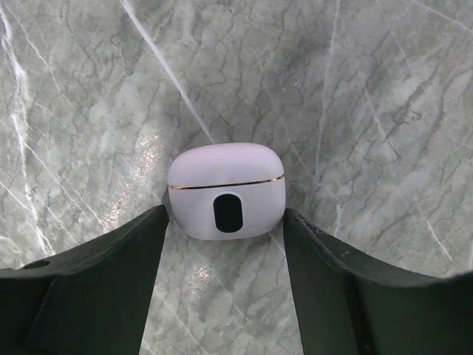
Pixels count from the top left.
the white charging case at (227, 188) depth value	12cm
